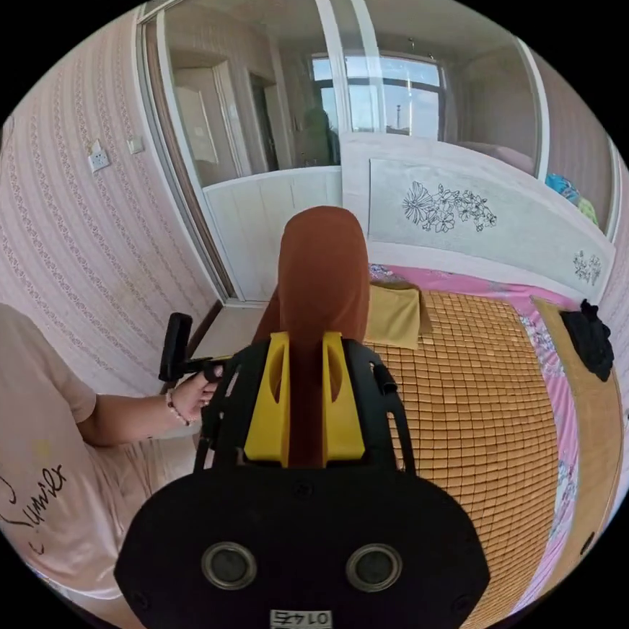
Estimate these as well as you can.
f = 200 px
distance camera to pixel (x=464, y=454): 14.6 inches.
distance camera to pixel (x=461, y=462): 14.1 inches.
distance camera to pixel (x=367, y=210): 33.2 inches.
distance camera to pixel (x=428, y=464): 14.7 inches.
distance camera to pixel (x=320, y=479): 1.7 inches.
